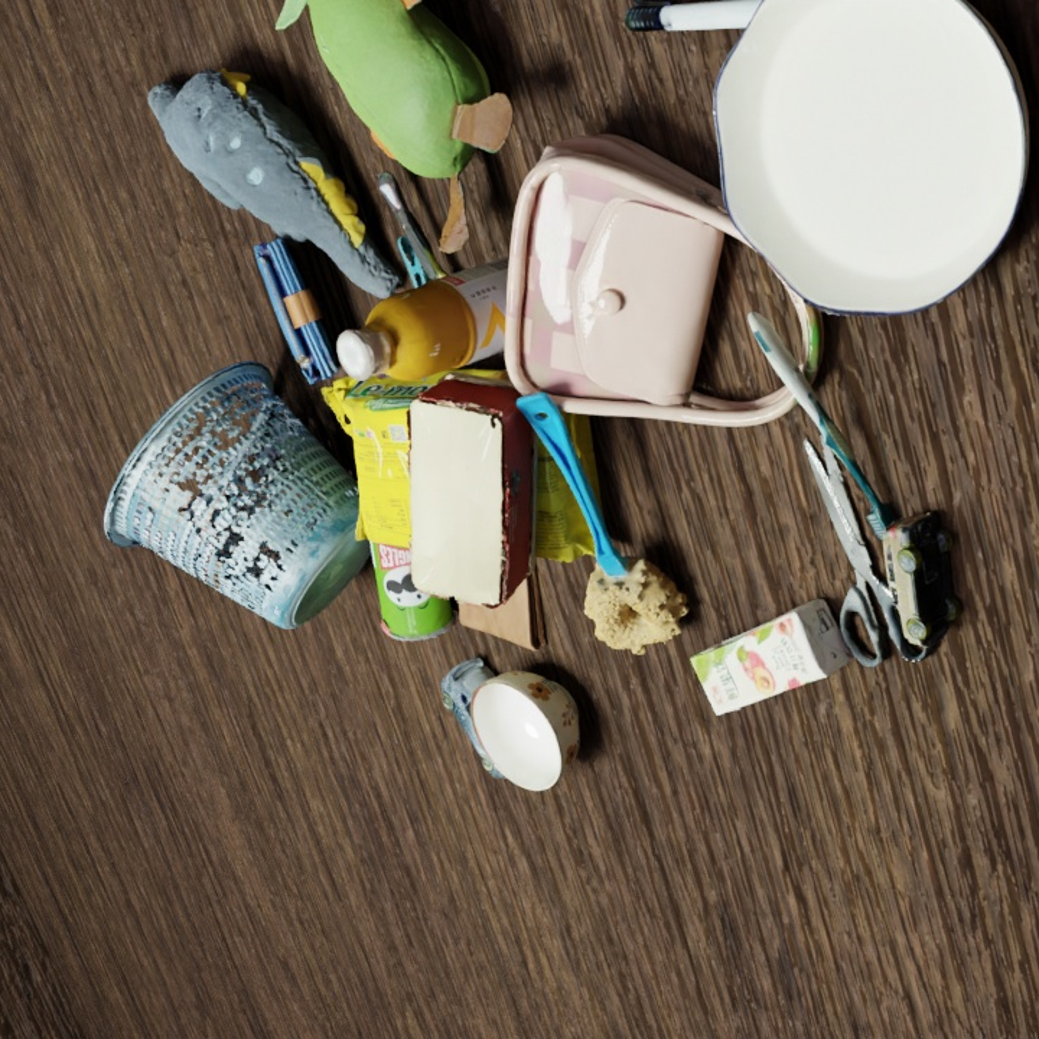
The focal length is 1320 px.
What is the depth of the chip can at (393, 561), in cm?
123.5
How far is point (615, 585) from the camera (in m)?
1.006
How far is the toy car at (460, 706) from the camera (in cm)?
128.2
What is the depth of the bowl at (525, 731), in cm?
122.7
